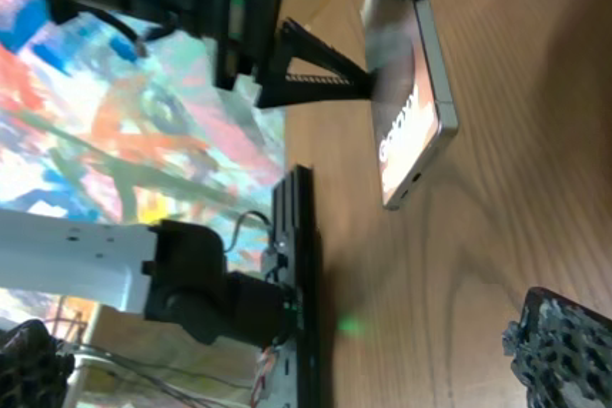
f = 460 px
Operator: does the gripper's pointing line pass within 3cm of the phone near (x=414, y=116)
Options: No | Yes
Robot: No
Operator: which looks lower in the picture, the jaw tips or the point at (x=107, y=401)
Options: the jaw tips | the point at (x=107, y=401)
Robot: the point at (x=107, y=401)
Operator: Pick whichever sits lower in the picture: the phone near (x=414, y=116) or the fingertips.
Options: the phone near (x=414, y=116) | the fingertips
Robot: the fingertips
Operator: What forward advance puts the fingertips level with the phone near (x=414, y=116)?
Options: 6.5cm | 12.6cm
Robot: 12.6cm
